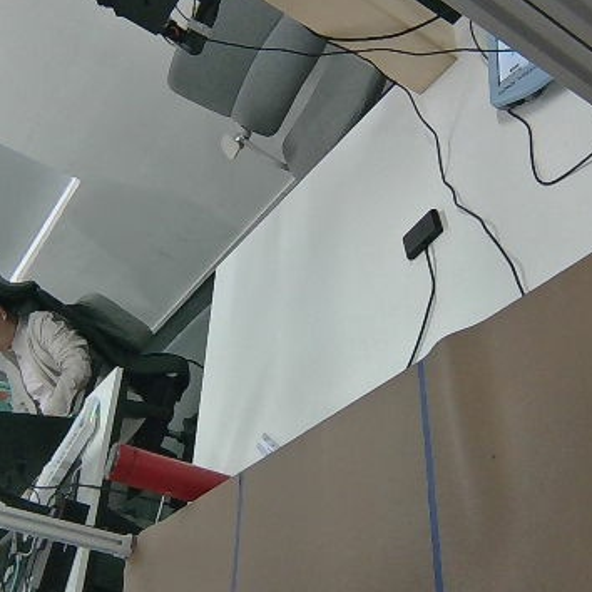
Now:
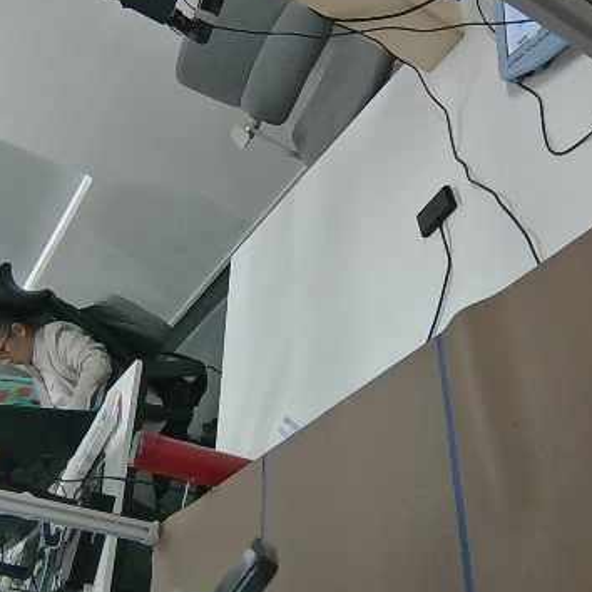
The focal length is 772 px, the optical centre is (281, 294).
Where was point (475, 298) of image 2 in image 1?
[458, 325]
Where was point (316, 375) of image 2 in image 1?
[297, 392]
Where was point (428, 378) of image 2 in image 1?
[409, 404]
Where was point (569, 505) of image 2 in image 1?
[544, 541]
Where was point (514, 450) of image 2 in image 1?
[491, 482]
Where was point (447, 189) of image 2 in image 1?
[434, 213]
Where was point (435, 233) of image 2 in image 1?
[420, 256]
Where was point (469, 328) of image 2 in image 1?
[450, 356]
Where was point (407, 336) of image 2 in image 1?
[389, 360]
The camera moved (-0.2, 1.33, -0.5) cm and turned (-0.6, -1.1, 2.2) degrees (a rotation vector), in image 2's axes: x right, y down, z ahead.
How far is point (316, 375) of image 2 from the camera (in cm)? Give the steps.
Match in image 1: (297, 392)
Lens distortion: small
Without the rotation = (297, 392) rotated by (0.6, 1.1, -2.2) degrees = (315, 383)
Parallax in y = 383 - 375 = 8 px, too small to triangulate
Estimated depth ≈ 132.7 cm
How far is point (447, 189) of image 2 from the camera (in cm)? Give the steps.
Match in image 1: (434, 213)
Lens distortion: small
Without the rotation = (434, 213) rotated by (0.6, 1.1, -2.2) degrees = (446, 198)
Parallax in y = 198 - 189 = 9 px, too small to triangulate
Estimated depth ≈ 114.9 cm
